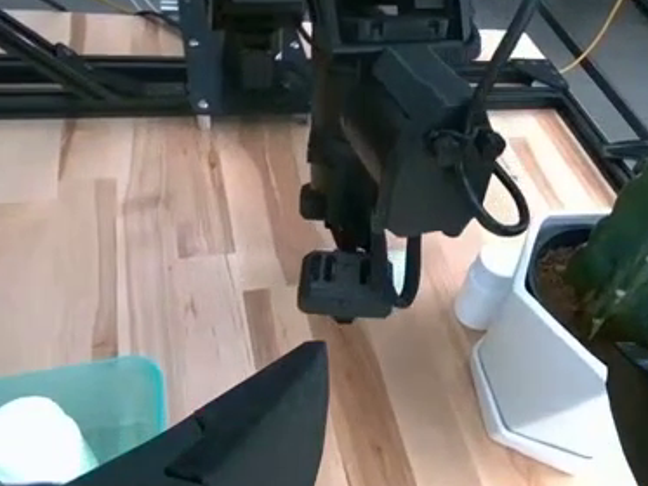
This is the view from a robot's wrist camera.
point <167, 325> vs point <610, 198> nearer: point <167, 325>
depth reading for point <221, 375> (millimeters): 407
point <106, 429> distance from lens (millimeters): 373
distance from point <221, 40> to point <167, 325> (millimeters): 336
depth order point <113, 212> vs point <614, 51> - farther: point <614, 51>
